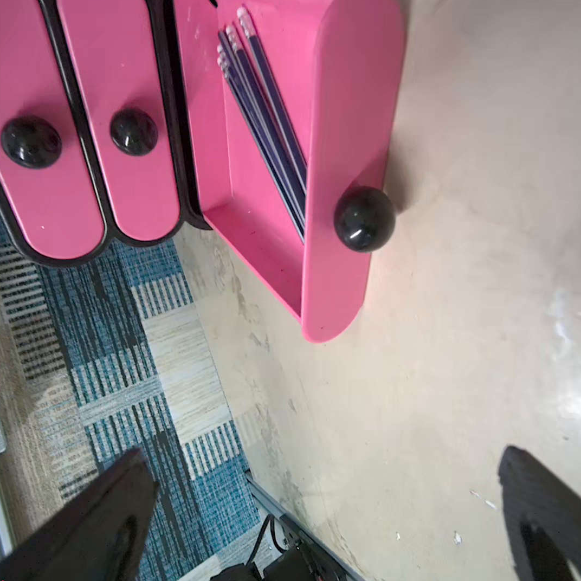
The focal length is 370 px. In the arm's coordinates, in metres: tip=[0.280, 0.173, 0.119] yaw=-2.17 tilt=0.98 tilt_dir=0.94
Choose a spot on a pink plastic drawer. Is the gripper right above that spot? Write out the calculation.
Pink plastic drawer: pixel (354, 84)
Going straight down, the gripper lands at: (543, 335)
Gap right in the picture ≈ -0.084 m
Gap up in the picture ≈ 0.086 m
Picture right, in the arm's axes = (cos(yaw), sin(yaw)) = (cos(-2.17), sin(-2.17)) = (-0.564, -0.826)
Picture up, in the arm's axes = (-sin(yaw), cos(yaw)) = (0.826, -0.564)
Move = gap right × picture right + gap up × picture up = -0.084 × (-0.564, -0.826) + 0.086 × (0.826, -0.564) = (0.118, 0.021) m
Target = tip + move = (0.280, 0.173) + (0.118, 0.021) = (0.398, 0.194) m
Length of the move = √(0.118² + 0.021²) = 0.120 m
Lined up (within 0.02 m)? 0.120 ≥ 0.02, so no
